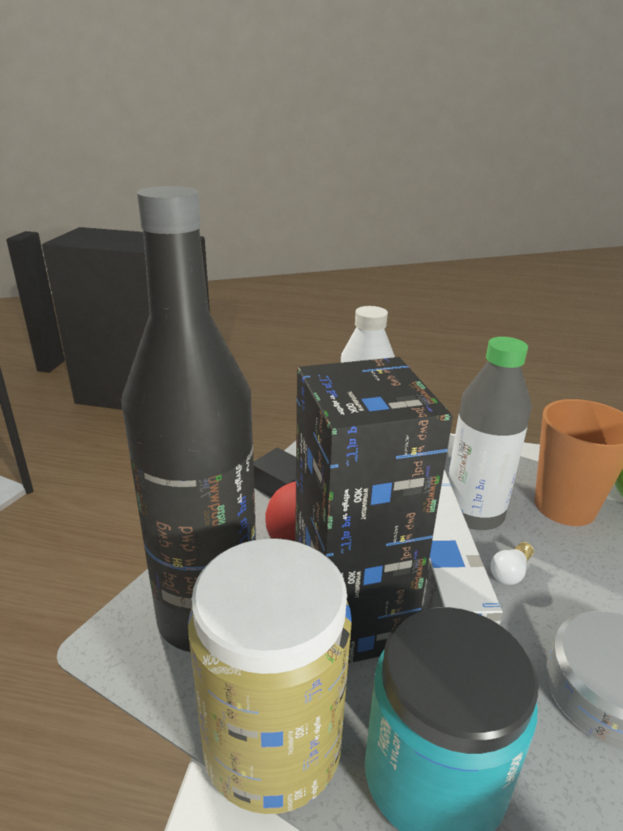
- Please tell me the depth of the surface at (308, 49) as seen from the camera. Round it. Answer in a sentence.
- The distance from the camera to the surface at (308, 49) comes out to 2.7 metres.
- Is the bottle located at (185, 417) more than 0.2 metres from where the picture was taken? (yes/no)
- Yes.
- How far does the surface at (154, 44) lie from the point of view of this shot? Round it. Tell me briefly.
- The depth of the surface at (154, 44) is 2.5 metres.
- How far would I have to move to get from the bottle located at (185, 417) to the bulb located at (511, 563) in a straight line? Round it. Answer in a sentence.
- The bottle located at (185, 417) and the bulb located at (511, 563) are 0.3 metres apart.
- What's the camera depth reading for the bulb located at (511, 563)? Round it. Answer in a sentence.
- The distance from the camera to the bulb located at (511, 563) is 0.5 metres.
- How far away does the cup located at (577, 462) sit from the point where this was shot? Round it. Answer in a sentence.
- From the viewpoint of this photo, the cup located at (577, 462) is 0.5 metres away.
